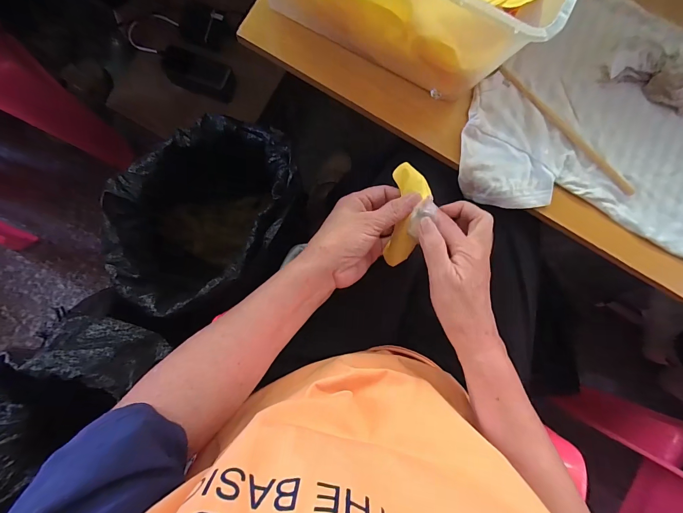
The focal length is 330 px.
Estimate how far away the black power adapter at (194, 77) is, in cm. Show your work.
Endpoints: (161, 60), (236, 88)
Physical size ≈ 15.9 cm
Apparent size = √((236 − 161)² + (88 − 60)²) = 80 px
Distance from the camera = focal length × physical size / apparent size = 330 × 15.9 / 80 = 65.6 cm
